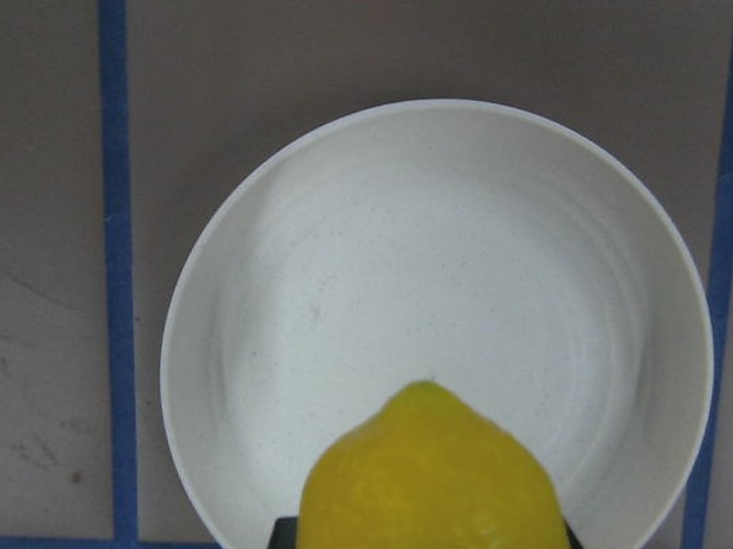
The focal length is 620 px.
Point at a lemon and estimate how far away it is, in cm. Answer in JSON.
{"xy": [432, 540], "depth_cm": 11.0}
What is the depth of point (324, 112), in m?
0.233
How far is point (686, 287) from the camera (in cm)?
22.7
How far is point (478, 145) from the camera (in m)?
0.223
